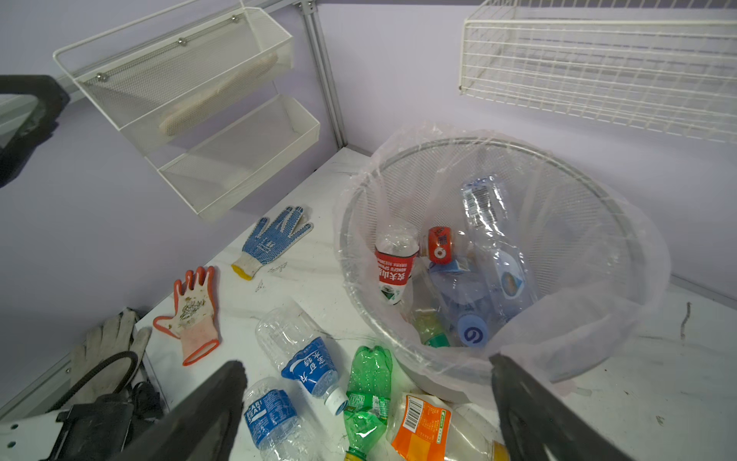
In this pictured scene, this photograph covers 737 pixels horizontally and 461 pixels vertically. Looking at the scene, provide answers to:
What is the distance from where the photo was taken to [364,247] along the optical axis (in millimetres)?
275

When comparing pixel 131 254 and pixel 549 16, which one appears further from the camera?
pixel 131 254

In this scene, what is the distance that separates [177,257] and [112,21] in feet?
1.486

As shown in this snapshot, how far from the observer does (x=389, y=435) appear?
1.169 feet

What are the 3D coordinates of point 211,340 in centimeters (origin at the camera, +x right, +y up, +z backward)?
(-30.4, -21.9, -51.6)

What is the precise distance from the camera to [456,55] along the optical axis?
484mm

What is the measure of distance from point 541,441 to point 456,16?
551mm

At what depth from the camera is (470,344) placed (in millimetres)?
291

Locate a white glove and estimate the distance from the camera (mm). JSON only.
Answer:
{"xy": [108, 339], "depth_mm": 568}

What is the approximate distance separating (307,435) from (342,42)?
0.772m

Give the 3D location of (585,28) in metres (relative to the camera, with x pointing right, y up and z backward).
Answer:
(0.295, 0.242, -0.344)

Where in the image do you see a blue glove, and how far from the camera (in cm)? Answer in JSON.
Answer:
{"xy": [275, 239], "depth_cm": 65.7}

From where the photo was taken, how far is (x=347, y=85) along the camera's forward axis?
73.3cm

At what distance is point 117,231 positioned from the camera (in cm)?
53.9

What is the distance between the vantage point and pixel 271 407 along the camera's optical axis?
0.383 m

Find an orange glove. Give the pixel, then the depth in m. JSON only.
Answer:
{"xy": [195, 315], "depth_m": 0.556}

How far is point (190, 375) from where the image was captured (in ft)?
1.617

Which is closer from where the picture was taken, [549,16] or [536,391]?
[536,391]

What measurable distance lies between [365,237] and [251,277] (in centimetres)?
40.1

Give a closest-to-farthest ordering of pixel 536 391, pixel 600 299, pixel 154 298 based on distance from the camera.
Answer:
1. pixel 536 391
2. pixel 600 299
3. pixel 154 298
